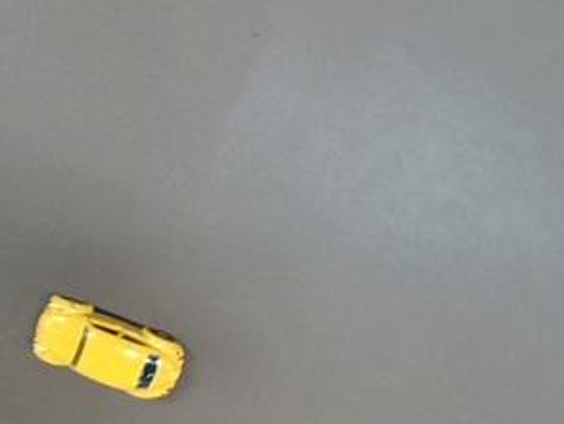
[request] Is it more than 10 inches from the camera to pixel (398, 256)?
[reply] yes
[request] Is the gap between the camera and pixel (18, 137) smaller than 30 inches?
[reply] yes
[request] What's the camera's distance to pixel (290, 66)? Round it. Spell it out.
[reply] twenty inches
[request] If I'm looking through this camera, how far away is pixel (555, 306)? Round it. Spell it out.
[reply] twenty-one inches
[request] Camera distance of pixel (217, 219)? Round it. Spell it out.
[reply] twenty-one inches
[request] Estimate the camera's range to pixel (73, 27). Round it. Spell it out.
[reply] twenty inches
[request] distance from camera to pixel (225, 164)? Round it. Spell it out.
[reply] twenty inches
